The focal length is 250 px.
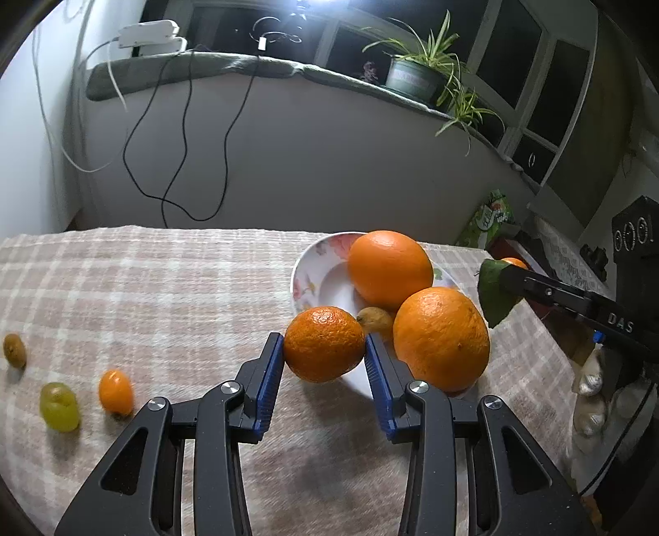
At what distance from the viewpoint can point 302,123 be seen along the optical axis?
1.444ft

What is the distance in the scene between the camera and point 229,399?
0.072 metres

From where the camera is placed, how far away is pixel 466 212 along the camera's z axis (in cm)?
77.8

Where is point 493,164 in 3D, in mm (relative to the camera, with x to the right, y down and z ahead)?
(556, -359, 644)

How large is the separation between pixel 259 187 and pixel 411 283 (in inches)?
17.36

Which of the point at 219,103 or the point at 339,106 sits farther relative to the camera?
the point at 339,106

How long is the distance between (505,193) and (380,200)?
577 mm

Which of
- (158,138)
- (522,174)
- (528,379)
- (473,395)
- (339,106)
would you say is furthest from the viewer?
(522,174)

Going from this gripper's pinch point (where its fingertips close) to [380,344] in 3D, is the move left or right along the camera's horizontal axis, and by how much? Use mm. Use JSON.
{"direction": "right", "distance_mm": 25}

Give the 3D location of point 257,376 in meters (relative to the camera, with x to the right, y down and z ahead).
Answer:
(-0.025, 0.038, 0.086)

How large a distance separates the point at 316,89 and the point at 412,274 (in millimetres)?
423

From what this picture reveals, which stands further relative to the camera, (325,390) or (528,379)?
(528,379)

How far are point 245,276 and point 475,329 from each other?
18.5cm

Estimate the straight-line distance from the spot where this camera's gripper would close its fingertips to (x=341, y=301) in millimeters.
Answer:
88

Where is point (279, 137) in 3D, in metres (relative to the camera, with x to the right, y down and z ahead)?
(-0.091, -0.271, 0.447)

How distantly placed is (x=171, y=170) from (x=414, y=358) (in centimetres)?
50.8

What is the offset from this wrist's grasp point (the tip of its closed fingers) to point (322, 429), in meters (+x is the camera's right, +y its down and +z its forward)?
(-0.001, 0.065, 0.009)

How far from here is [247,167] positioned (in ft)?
1.557

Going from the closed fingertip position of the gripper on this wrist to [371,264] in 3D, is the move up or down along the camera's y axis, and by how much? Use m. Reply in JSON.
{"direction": "up", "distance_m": 0.041}

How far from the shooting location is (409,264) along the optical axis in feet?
0.601

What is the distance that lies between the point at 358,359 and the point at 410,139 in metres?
0.585

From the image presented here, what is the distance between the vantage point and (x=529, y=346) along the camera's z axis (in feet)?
0.840

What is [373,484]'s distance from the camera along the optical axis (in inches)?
4.55

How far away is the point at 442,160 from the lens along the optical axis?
23.46 inches

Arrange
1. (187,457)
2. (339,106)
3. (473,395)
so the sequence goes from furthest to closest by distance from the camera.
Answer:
(339,106) → (473,395) → (187,457)

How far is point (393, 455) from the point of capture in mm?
133

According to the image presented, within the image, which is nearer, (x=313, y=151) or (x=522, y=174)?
(x=313, y=151)
